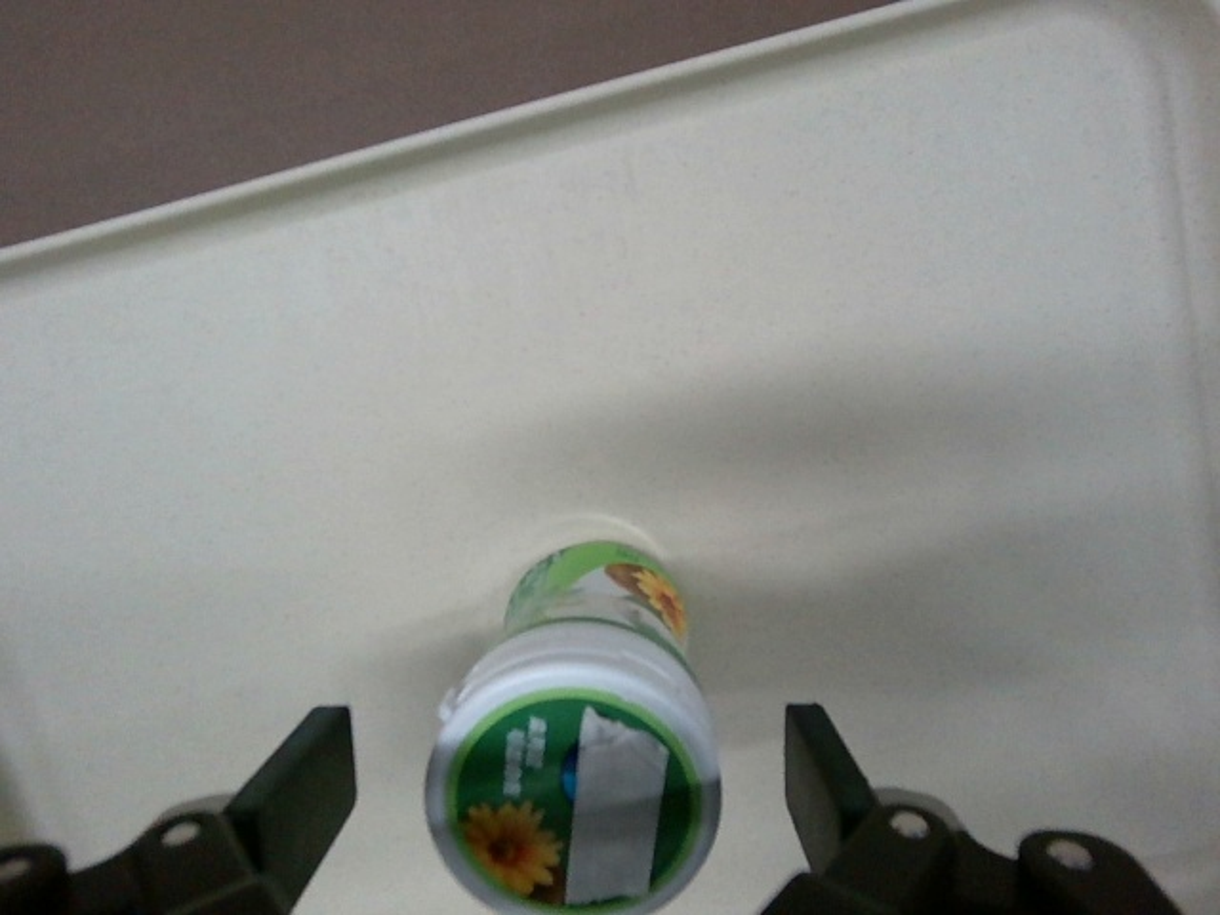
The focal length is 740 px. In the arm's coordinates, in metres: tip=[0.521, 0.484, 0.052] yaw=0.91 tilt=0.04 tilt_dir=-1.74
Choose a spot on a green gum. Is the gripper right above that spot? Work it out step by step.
Green gum: at (576, 772)
Where the gripper would land: (572, 710)
Gap right in the image: about 0.004 m
Gap up in the image: about 0.000 m
Image right, in the arm's axes = (cos(yaw), sin(yaw)) = (cos(0.91), sin(0.91)) = (0.614, 0.790)
Image up, in the arm's axes = (-sin(yaw), cos(yaw)) = (-0.790, 0.614)
Move = gap right * image right + gap up * image up = 0.004 * (0.614, 0.790) + 0.000 * (-0.790, 0.614) = (0.002, 0.003) m
Goal = tip + move = (0.521, 0.484) + (0.002, 0.003) = (0.523, 0.487) m
Distance to move = sqrt(0.002^2 + 0.003^2) = 0.004 m
Lined up (within 0.02 m)? 0.004 < 0.02, so yes
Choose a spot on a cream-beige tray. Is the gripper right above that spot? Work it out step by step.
Cream-beige tray: at (917, 380)
Where the gripper would land: (572, 710)
Gap right in the image: about 0.090 m
Gap up in the image: about 0.065 m
Image right, in the arm's axes = (cos(yaw), sin(yaw)) = (cos(0.91), sin(0.91)) = (0.614, 0.790)
Image up, in the arm's axes = (-sin(yaw), cos(yaw)) = (-0.790, 0.614)
Move = gap right * image right + gap up * image up = 0.090 * (0.614, 0.790) + 0.065 * (-0.790, 0.614) = (0.004, 0.111) m
Goal = tip + move = (0.521, 0.484) + (0.004, 0.111) = (0.525, 0.595) m
Distance to move = sqrt(0.004^2 + 0.111^2) = 0.111 m
Lined up (within 0.02 m)? 0.111 >= 0.02, so no
